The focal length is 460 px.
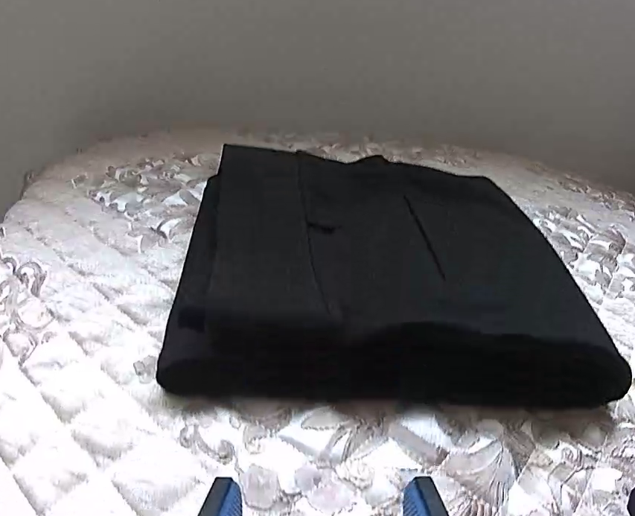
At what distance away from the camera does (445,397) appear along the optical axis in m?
0.189

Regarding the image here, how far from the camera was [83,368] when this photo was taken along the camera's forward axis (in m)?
0.189

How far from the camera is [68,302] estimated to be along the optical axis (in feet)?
0.746

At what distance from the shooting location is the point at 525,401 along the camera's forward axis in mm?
191

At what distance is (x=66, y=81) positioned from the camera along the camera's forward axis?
520mm

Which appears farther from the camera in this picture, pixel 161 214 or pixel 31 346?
pixel 161 214

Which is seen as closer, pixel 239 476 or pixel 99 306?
pixel 239 476

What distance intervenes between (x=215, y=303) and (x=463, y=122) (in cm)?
51.5

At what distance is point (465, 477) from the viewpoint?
0.158 meters

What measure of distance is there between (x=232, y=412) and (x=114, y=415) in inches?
1.99

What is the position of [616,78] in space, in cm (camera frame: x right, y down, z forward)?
(43.2, -29.8, 55.2)

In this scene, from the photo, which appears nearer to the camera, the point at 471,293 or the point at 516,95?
the point at 471,293

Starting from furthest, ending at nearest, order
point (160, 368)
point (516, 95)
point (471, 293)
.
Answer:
point (516, 95), point (471, 293), point (160, 368)

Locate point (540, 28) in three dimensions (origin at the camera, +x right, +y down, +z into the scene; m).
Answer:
(0.291, -0.330, 0.522)

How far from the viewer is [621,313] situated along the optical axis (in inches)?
10.55

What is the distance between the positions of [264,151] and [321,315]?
166mm

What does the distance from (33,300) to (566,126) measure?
67.5 cm

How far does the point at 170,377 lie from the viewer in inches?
7.09

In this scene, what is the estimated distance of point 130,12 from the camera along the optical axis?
0.487m

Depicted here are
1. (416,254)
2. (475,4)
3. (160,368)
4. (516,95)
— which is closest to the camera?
(160,368)

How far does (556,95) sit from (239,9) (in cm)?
43.3

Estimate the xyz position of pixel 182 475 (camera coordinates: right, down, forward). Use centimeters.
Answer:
(-5.0, 7.7, 15.0)

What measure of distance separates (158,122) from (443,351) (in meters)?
0.511
